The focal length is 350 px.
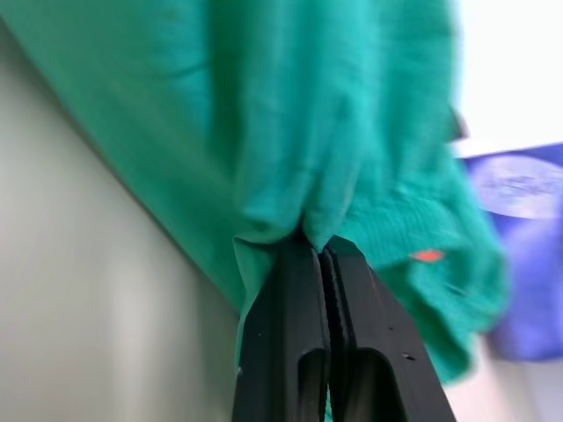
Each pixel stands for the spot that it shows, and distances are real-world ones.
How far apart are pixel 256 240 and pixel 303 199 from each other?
0.64 inches

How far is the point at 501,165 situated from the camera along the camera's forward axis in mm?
399

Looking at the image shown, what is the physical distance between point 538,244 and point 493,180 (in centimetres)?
8.3

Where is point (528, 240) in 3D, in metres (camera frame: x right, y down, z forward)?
(0.267, 0.031, 0.367)

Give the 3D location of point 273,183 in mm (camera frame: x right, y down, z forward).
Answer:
(-1, -6, 79)

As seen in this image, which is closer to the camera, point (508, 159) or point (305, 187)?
point (305, 187)

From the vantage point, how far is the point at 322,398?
0.063 metres

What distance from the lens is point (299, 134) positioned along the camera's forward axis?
7.4cm

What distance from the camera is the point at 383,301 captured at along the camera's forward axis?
6.9 cm

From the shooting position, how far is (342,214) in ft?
0.274

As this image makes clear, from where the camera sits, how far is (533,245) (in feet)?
1.196

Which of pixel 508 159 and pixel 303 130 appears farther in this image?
pixel 508 159

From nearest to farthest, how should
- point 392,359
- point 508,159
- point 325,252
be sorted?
1. point 392,359
2. point 325,252
3. point 508,159

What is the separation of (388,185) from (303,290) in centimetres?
4.8

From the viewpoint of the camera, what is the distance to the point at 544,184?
0.383 meters

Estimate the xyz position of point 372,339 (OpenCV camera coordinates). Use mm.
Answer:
(17, 23, 61)

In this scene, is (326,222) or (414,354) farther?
(326,222)

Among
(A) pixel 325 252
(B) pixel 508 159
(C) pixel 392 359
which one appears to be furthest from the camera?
(B) pixel 508 159

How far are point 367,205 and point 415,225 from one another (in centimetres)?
1.7

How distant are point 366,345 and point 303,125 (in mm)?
45

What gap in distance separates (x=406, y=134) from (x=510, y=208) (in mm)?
360

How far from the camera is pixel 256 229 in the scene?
0.276ft

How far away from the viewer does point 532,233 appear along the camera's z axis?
36.8 centimetres
